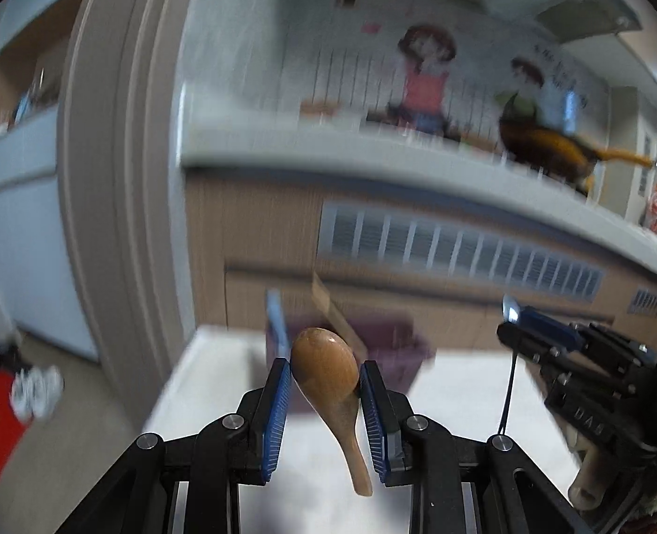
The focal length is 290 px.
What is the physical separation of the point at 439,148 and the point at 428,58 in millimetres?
698

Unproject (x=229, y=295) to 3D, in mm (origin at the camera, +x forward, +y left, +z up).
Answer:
(444, 160, -44)

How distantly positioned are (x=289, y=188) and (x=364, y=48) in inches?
27.98

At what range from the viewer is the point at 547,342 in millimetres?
146

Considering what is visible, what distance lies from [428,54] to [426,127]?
26.9cm

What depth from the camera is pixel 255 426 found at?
0.241ft

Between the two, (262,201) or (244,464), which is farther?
(262,201)

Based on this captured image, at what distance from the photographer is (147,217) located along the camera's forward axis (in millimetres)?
275

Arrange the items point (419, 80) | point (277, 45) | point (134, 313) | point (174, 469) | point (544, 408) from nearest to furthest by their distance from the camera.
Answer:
point (174, 469)
point (134, 313)
point (544, 408)
point (277, 45)
point (419, 80)

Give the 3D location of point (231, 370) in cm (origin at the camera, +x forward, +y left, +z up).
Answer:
(37.2, 13.7, -14.5)

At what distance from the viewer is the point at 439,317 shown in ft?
1.480

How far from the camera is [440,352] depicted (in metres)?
0.471

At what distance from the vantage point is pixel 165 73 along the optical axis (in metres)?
0.228

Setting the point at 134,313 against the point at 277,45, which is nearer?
the point at 134,313

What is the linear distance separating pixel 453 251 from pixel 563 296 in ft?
0.932

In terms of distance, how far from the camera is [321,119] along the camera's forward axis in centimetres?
83.4

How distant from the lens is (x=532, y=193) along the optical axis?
1.087ft
